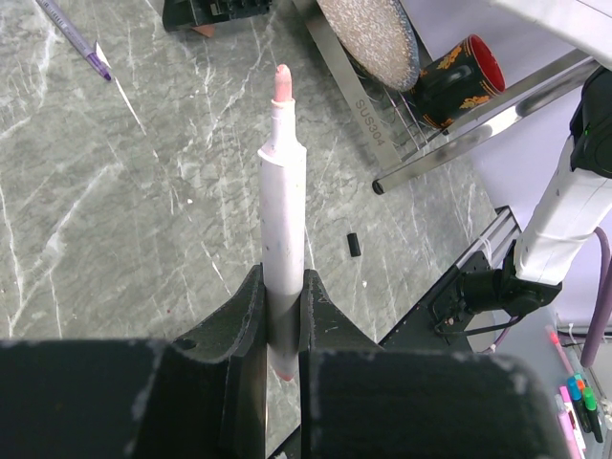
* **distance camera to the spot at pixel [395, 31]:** 63.0 cm.
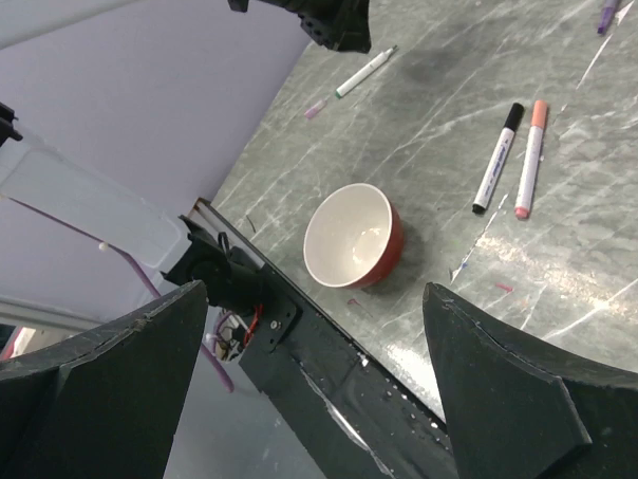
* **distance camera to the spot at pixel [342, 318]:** 48.0 cm.
